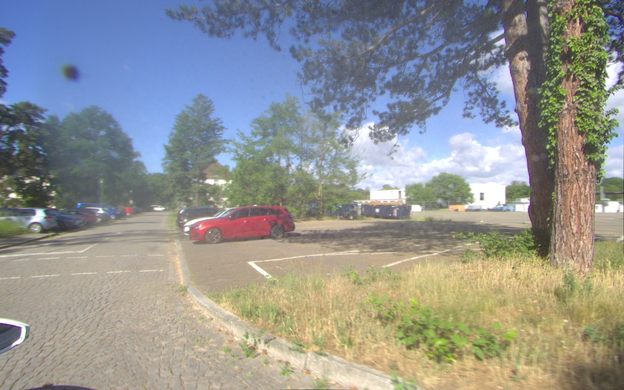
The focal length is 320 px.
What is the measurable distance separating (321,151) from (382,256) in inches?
727

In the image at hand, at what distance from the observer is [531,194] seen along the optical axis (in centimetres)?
741

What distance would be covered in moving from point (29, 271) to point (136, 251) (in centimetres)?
393

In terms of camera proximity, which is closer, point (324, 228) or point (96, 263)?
point (96, 263)

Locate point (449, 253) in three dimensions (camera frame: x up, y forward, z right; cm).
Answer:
(-146, 922, 395)

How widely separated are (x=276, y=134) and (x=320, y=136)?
17.4 ft

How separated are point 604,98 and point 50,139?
86082 millimetres

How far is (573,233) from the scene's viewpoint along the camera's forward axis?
5774 mm

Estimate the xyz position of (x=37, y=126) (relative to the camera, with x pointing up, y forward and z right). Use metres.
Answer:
(12.69, 56.30, -48.56)

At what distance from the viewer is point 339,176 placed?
26.2 meters

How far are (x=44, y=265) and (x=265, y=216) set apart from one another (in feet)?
24.9

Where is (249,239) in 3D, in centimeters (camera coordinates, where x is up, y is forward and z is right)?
(-163, 1405, -278)

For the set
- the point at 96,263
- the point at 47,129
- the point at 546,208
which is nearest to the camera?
the point at 546,208

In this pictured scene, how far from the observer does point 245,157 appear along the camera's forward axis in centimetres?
2535

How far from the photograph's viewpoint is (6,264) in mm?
8121

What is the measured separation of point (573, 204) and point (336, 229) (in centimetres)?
1236

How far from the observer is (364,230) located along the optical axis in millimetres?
16999

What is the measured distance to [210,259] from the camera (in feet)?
29.9

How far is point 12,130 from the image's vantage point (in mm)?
54266

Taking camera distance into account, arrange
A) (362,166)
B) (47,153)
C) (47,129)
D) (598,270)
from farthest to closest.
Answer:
(47,153)
(47,129)
(362,166)
(598,270)

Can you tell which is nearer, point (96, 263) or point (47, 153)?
point (96, 263)

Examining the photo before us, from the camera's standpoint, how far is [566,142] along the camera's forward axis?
18.9ft
